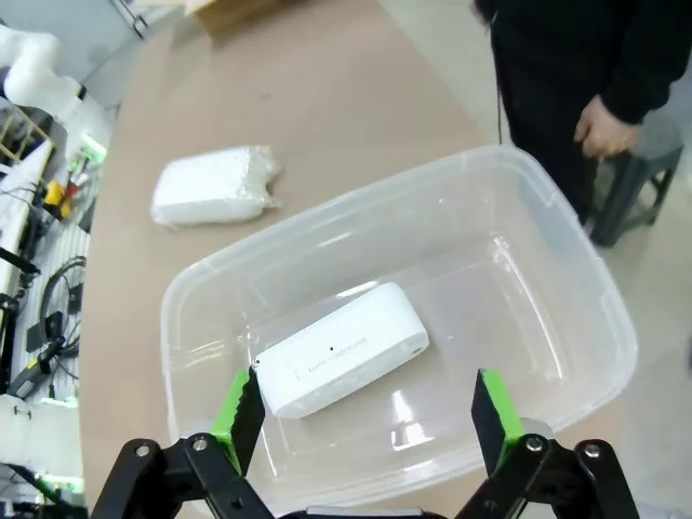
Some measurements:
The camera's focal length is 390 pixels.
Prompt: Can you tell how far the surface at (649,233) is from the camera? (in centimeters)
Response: Approx. 114.3 centimetres.

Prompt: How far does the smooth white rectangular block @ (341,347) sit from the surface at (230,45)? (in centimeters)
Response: Approx. 69.6 centimetres.

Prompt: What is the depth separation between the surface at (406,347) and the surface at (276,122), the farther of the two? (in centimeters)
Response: Approx. 23.0 centimetres.

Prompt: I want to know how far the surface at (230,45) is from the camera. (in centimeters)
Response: Approx. 68.7 centimetres.

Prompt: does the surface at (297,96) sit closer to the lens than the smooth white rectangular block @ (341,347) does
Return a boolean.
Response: False

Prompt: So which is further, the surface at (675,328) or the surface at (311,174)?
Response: The surface at (675,328).

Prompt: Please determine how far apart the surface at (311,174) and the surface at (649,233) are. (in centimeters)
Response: Approx. 135.3 centimetres.

